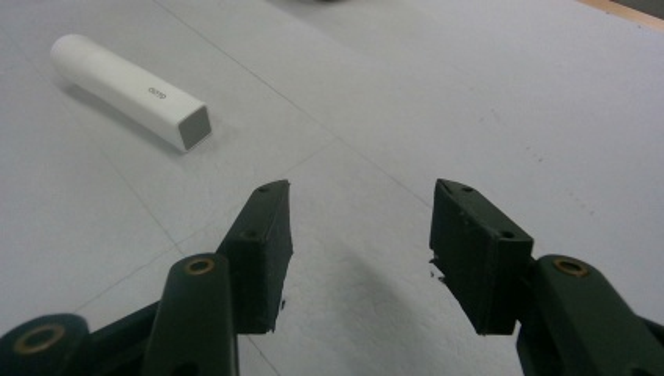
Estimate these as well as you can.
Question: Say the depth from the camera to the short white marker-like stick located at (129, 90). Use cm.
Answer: 15.7

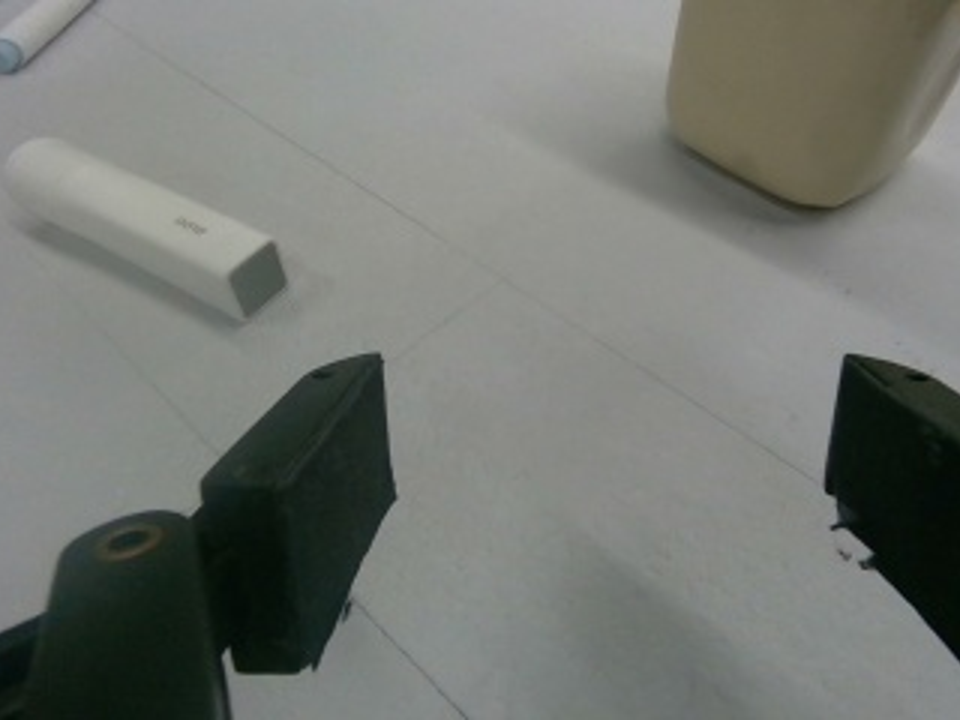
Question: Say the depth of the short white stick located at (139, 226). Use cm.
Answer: 17.9

